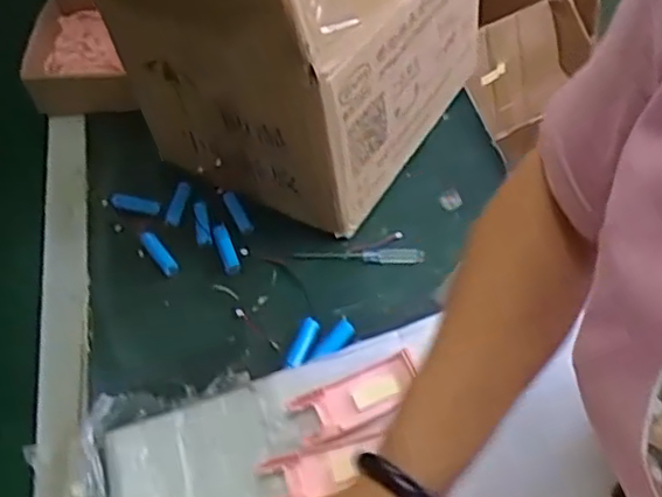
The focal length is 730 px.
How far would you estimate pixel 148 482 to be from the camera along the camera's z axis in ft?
1.708

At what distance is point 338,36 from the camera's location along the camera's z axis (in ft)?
1.662

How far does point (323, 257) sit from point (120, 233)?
194 millimetres

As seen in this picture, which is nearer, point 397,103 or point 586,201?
point 586,201

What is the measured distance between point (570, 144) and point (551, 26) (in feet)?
3.112

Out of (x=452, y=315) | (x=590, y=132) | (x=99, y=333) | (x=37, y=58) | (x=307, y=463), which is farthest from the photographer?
(x=37, y=58)

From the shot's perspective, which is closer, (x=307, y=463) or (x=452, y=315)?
(x=452, y=315)

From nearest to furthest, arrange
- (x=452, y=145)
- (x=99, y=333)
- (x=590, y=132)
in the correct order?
(x=590, y=132), (x=99, y=333), (x=452, y=145)

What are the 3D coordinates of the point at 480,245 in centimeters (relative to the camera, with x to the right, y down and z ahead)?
(7.9, -0.2, 38.2)

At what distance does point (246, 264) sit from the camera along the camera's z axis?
2.139ft

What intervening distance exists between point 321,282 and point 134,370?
0.173 metres

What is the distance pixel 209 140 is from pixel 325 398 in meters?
0.256

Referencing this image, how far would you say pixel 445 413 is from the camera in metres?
0.381

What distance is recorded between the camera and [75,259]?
2.181ft

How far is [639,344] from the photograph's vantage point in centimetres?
25.5

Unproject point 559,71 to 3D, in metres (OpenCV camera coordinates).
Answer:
(0.404, -0.312, 1.270)

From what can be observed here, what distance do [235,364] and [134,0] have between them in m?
0.290

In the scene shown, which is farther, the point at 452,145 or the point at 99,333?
the point at 452,145

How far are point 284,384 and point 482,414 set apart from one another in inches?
8.16

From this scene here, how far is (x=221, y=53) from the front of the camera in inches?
23.97

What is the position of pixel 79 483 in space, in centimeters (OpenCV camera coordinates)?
(-18.0, 16.9, 52.5)

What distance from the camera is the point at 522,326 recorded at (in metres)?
0.390

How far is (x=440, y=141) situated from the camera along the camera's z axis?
0.719 metres
